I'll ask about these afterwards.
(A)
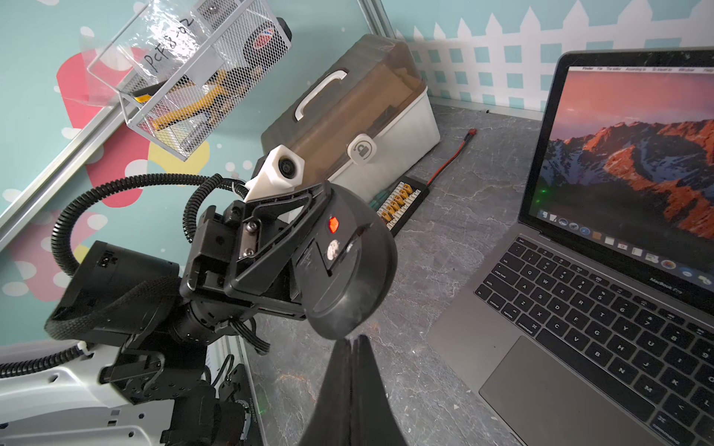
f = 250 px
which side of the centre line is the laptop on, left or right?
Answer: right
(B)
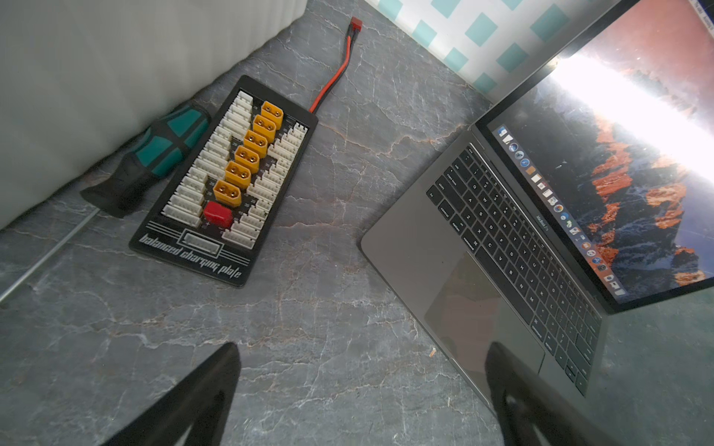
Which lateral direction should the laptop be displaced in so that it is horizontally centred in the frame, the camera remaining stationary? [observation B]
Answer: left
